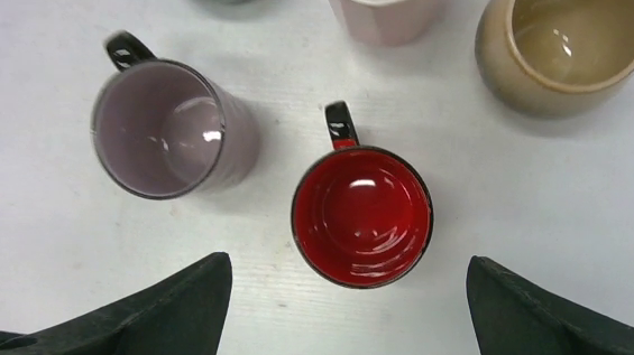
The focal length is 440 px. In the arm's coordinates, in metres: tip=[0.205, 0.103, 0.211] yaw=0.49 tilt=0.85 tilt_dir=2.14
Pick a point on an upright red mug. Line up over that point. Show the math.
Upright red mug: pixel (361, 216)
Going straight down, the gripper lands at: (375, 224)
Offset right in the picture: about -0.011 m
Offset up in the picture: about 0.006 m
Picture right, in the arm's axes = (cos(yaw), sin(yaw)) = (cos(0.49), sin(0.49)) = (0.882, 0.471)
Picture up, in the arm's axes = (-sin(yaw), cos(yaw)) = (-0.471, 0.882)
Move = offset right * picture right + offset up * picture up = -0.011 * (0.882, 0.471) + 0.006 * (-0.471, 0.882) = (-0.013, 0.000) m
Target = tip + move = (0.205, 0.103) + (-0.013, 0.000) = (0.192, 0.103) m
Length of the move = sqrt((-0.013)^2 + 0.000^2) = 0.013 m
Lined up before the move (within 0.02 m)? 0.013 < 0.02, so yes
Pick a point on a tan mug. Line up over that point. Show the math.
Tan mug: pixel (567, 29)
Going straight down, the gripper lands at: (375, 224)
Offset right in the picture: about 0.141 m
Offset up in the picture: about 0.146 m
Picture right, in the arm's axes = (cos(yaw), sin(yaw)) = (cos(0.49), sin(0.49)) = (0.882, 0.471)
Picture up, in the arm's axes = (-sin(yaw), cos(yaw)) = (-0.471, 0.882)
Move = offset right * picture right + offset up * picture up = 0.141 * (0.882, 0.471) + 0.146 * (-0.471, 0.882) = (0.056, 0.195) m
Target = tip + move = (0.205, 0.103) + (0.056, 0.195) = (0.261, 0.298) m
Length of the move = sqrt(0.056^2 + 0.195^2) = 0.203 m
Lined up before the move (within 0.02 m)? 0.203 >= 0.02, so no
